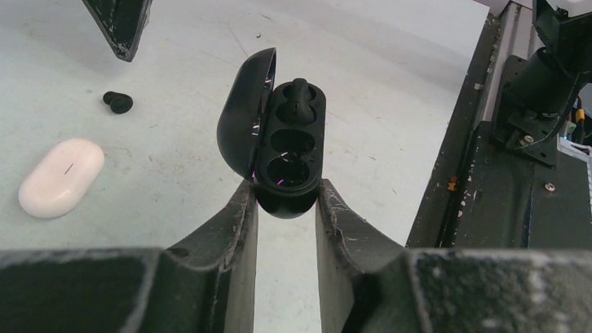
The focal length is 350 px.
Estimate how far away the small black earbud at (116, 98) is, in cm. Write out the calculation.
Real size ≈ 2.6 cm
Endpoints: (109, 91), (128, 110)
Apparent size = √((128 - 109)² + (110 - 91)²) = 27 px
Distance from the camera = focal length × real size / apparent size = 350 × 2.6 / 27 = 33.7 cm
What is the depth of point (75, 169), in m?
0.255
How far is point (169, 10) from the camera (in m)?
0.446
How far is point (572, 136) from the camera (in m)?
0.415
